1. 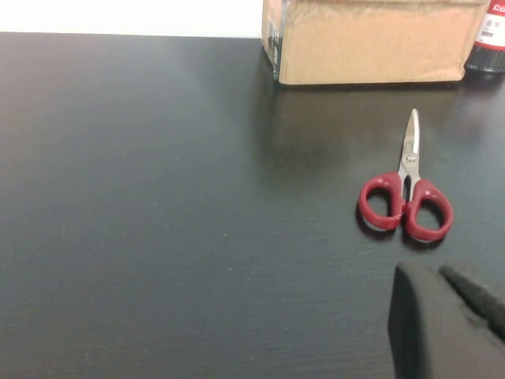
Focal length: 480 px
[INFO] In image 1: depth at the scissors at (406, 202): 34.5 centimeters.
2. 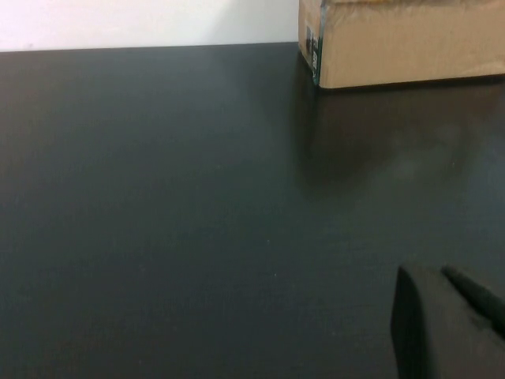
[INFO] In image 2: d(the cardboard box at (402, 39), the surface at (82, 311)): 36.0 centimeters.
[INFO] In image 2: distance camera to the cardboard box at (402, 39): 44.6 centimeters.
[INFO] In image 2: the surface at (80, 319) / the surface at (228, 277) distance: 8.6 centimeters.
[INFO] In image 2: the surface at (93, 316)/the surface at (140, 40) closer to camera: The surface at (93, 316).
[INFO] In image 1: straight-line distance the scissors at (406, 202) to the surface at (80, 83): 30.5 centimeters.
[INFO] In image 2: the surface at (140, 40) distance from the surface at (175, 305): 37.4 centimeters.
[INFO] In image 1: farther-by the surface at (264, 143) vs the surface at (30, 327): 14.6 centimeters.
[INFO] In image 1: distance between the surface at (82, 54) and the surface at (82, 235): 26.3 centimeters.
